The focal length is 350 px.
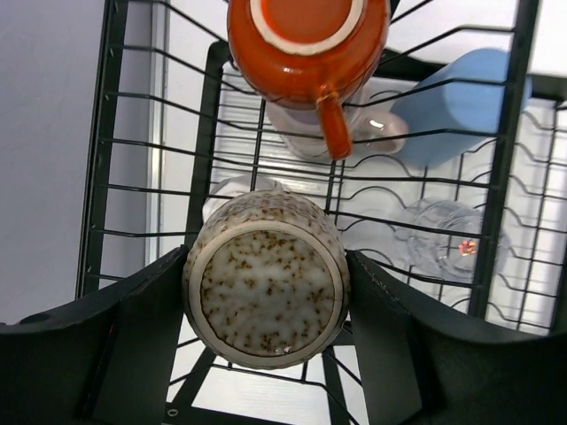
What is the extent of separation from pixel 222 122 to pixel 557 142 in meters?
0.370

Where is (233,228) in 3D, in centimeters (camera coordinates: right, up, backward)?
(-1.7, -0.5, -12.4)

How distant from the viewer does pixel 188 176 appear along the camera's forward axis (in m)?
0.428

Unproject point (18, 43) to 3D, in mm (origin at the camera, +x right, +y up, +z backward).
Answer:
(-200, 130, -260)

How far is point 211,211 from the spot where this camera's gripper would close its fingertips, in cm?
15.0

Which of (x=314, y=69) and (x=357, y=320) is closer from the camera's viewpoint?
(x=357, y=320)

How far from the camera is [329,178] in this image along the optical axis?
1.290 ft

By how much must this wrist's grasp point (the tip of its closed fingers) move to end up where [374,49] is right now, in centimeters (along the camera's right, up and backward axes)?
(5.1, 9.9, -1.9)

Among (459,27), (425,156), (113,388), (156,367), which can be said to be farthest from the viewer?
(459,27)

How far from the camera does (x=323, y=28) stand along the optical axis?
0.155 meters

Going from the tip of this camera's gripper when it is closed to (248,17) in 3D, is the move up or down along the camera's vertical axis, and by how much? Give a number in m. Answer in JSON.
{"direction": "up", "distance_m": 0.109}

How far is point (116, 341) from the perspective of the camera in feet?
0.259

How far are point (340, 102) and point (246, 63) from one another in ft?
0.167

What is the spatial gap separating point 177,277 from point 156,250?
1.122ft

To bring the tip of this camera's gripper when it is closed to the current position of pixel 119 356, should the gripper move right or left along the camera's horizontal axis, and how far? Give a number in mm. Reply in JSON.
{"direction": "left", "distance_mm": 32}

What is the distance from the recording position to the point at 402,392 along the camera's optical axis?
0.075 m

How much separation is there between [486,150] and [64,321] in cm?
42.1

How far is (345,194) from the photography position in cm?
39.4

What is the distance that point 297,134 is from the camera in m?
0.280

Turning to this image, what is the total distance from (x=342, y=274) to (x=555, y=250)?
0.386m

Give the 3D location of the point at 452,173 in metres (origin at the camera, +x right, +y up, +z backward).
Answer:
(0.188, 0.046, -0.381)

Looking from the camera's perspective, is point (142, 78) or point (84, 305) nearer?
point (84, 305)

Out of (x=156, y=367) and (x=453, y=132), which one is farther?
(x=453, y=132)

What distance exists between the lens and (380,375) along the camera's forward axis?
0.092m

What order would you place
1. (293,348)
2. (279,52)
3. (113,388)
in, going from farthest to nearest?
(279,52)
(293,348)
(113,388)

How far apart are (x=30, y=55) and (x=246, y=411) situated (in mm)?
439

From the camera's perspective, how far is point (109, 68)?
0.574 ft
